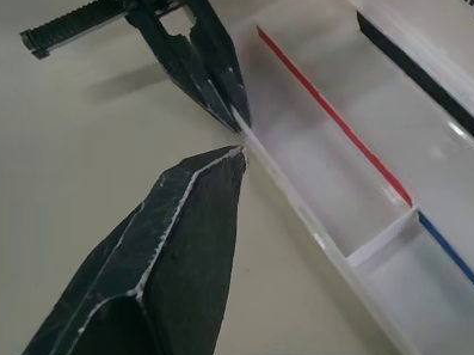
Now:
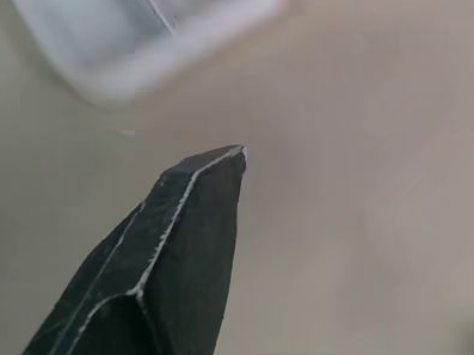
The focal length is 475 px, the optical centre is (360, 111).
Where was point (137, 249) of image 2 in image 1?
on the gripper
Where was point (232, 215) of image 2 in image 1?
on the gripper
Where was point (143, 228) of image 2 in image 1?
on the gripper
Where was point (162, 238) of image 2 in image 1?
on the gripper
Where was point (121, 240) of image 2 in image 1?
on the gripper
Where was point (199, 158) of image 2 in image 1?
on the gripper
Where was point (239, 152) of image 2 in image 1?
on the gripper
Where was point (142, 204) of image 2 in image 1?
on the gripper
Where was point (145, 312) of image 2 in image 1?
on the gripper
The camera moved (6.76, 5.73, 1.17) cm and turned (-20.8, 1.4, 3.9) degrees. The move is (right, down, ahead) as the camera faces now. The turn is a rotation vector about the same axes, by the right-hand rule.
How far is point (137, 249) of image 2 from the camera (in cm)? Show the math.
Match in image 1: it moves with the camera, so can't triangulate
Depth by eye ≈ 6.1 cm
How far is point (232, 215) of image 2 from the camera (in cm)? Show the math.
Match in image 1: it moves with the camera, so can't triangulate
Depth by eye ≈ 9.1 cm
